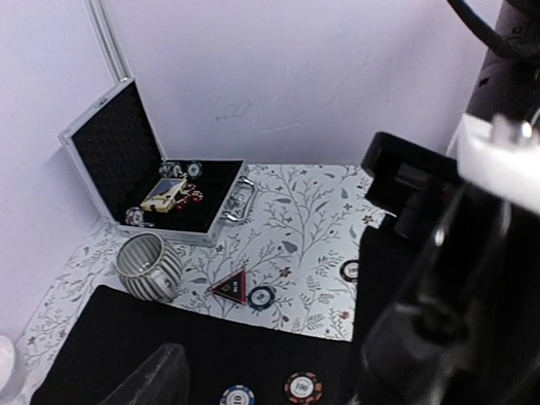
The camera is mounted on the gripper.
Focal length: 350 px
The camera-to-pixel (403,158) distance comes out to 10.3 cm.
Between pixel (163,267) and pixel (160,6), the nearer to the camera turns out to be pixel (163,267).
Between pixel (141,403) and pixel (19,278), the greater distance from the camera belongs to pixel (19,278).
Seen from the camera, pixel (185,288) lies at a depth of 53.0 cm.
